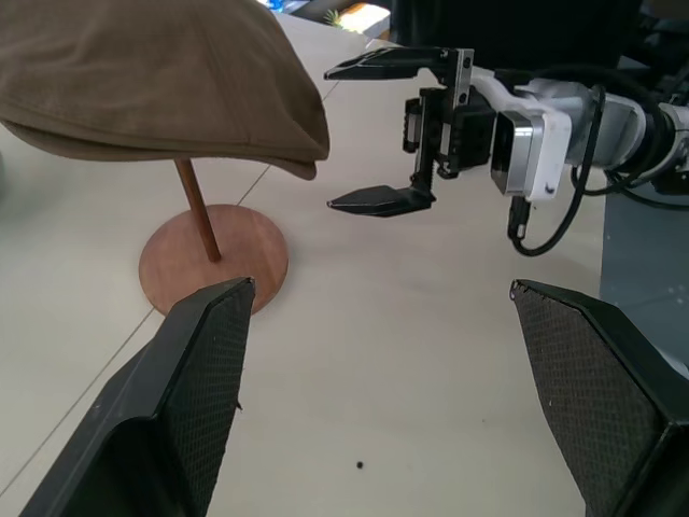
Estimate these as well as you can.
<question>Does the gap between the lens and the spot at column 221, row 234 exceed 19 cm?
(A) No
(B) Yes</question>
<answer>(B) Yes</answer>
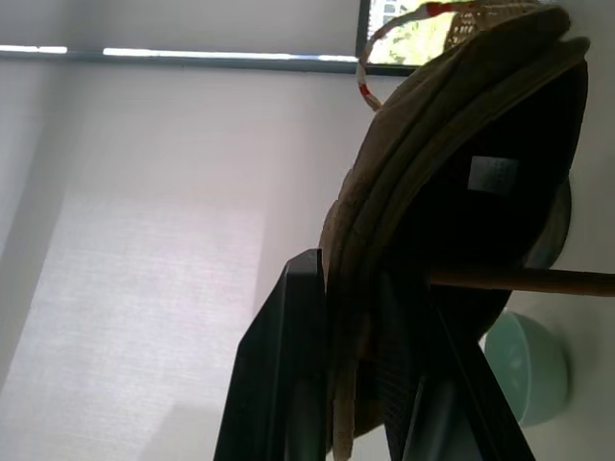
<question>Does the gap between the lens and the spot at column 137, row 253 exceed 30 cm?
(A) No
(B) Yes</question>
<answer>(B) Yes</answer>
